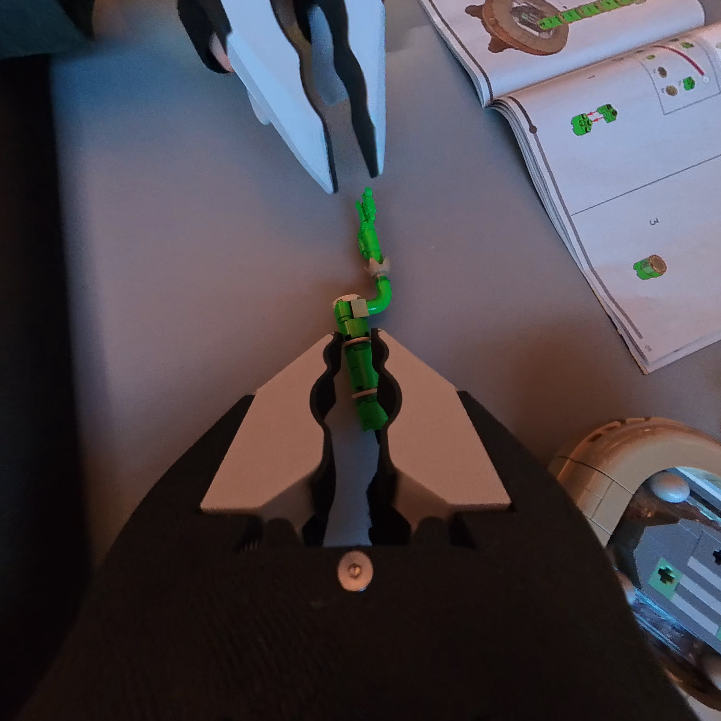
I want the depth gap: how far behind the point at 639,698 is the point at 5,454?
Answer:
91 mm
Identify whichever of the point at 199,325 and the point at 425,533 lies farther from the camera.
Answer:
The point at 199,325
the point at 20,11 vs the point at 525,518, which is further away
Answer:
The point at 20,11
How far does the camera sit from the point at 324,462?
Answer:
74 mm
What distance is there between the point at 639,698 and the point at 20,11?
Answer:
325 mm
